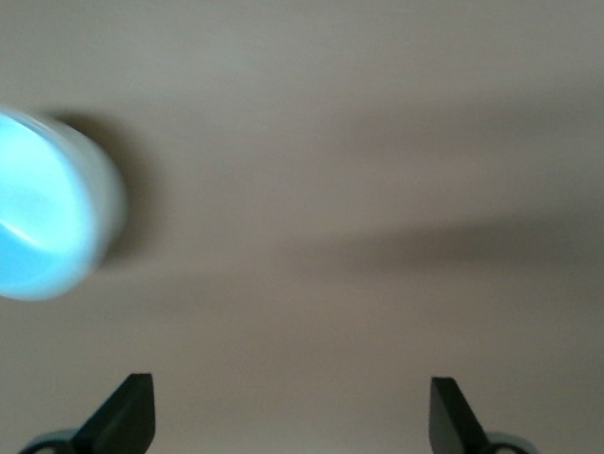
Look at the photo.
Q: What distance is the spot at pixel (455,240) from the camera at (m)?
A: 0.323 m
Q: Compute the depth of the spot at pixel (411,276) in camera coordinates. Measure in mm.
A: 335 mm
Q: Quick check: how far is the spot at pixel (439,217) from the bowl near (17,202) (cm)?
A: 29.6 cm
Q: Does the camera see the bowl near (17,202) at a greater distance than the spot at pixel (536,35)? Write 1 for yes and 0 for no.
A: 1
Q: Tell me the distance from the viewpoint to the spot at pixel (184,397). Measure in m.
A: 0.395 m
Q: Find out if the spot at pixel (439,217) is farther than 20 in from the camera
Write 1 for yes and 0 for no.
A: 0
